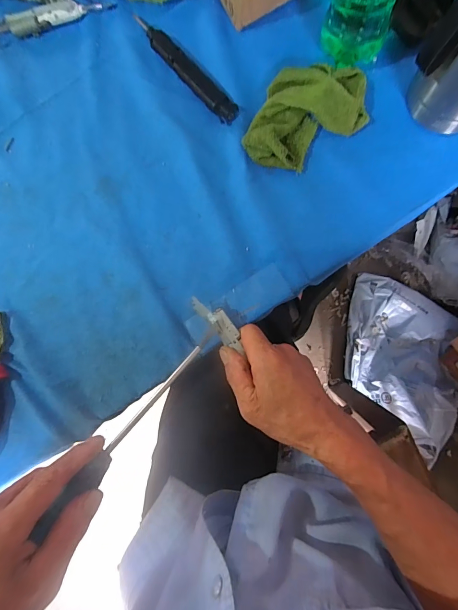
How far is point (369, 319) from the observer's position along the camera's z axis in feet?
3.024

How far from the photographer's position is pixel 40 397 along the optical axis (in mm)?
371

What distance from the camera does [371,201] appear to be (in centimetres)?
35.1

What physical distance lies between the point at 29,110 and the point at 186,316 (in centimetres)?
31.0

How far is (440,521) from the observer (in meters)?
0.275

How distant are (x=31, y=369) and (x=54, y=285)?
0.095m

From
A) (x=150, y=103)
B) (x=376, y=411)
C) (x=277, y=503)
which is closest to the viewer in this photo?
(x=277, y=503)

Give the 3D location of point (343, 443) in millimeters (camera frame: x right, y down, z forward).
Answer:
(99, 119, 294)

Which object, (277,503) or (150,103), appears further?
(150,103)

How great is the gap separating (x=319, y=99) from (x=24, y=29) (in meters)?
0.350

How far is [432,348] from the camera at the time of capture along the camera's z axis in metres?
0.888

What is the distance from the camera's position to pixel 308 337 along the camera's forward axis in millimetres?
965

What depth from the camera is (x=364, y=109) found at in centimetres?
34.9

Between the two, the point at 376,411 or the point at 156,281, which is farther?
the point at 376,411

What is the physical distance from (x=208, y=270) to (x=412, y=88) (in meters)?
0.278

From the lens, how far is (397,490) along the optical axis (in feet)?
0.927

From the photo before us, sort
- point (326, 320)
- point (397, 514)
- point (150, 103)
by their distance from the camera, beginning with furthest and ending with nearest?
point (326, 320), point (150, 103), point (397, 514)

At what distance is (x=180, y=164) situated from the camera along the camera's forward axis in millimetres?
374

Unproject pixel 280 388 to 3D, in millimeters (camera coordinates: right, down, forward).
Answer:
(46, 75, 307)

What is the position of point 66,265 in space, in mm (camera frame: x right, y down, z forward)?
(-183, -44, 385)

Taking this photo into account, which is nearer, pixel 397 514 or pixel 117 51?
pixel 397 514

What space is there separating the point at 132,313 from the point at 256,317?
134 millimetres

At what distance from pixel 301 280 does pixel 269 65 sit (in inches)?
9.22
